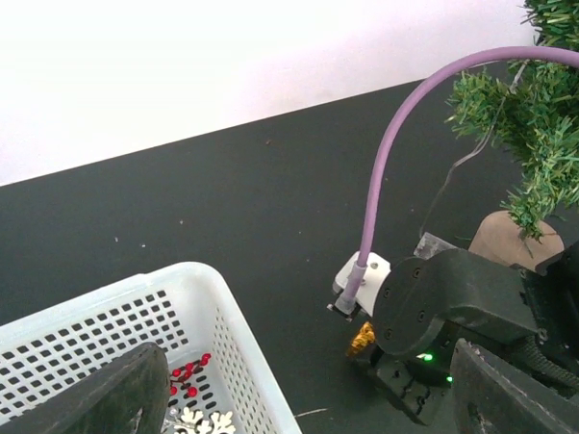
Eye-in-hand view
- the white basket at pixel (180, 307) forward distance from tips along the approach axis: 0.22m.
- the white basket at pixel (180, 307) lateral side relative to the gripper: Left.
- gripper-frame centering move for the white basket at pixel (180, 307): Left 0.13m, then down 0.14m.
